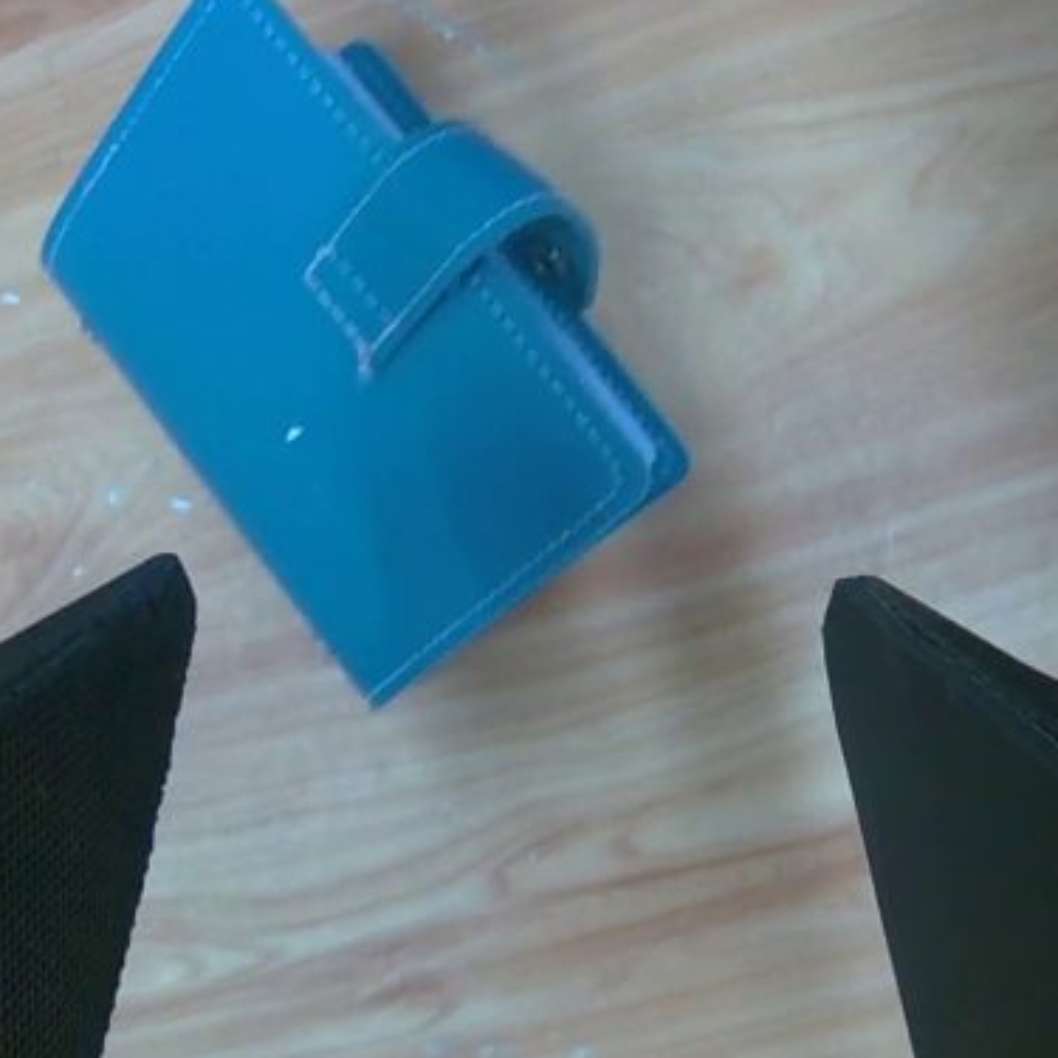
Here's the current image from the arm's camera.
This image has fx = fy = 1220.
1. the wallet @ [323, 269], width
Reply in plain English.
The wallet @ [323, 269] is roughly 10.4cm across.
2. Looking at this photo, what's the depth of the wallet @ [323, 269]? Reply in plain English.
The wallet @ [323, 269] is at a depth of 18.9cm.
